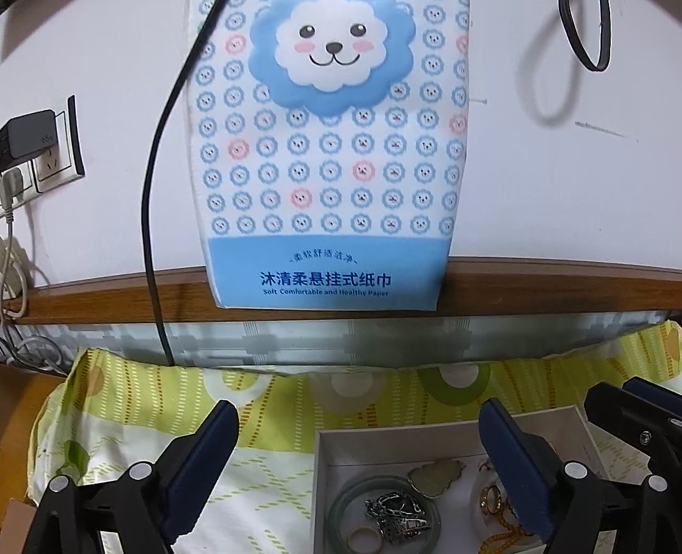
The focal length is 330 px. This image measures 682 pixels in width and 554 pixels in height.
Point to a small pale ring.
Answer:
[364,540]

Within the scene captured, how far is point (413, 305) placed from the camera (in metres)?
0.199

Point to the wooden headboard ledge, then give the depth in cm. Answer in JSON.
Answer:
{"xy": [572, 288], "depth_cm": 23.0}

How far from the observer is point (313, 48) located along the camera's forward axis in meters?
0.129

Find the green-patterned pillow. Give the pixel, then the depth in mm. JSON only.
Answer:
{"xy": [263, 421], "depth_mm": 237}

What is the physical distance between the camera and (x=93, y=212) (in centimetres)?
26.2

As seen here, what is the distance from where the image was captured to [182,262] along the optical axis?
0.905 feet

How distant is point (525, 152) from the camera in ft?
0.728

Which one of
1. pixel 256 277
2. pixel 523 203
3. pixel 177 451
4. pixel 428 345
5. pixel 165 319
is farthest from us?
pixel 428 345

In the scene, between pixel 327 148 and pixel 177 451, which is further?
pixel 327 148

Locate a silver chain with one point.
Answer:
(399, 511)

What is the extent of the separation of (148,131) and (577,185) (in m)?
0.374

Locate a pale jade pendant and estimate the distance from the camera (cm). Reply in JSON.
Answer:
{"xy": [436, 477], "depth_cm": 18.2}

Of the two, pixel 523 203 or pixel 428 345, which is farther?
pixel 428 345

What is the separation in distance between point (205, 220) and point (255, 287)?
0.170 feet

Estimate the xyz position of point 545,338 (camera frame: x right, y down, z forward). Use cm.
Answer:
(20.9, 5.8, 28.3)

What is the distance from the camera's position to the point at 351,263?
188 mm

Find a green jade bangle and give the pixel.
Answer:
[340,511]

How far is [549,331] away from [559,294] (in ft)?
0.224

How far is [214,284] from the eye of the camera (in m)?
0.198

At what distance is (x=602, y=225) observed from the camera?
23.8cm

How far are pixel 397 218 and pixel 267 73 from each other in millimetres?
103

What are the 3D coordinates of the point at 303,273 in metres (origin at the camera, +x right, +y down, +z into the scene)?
(-0.022, -0.002, 0.193)
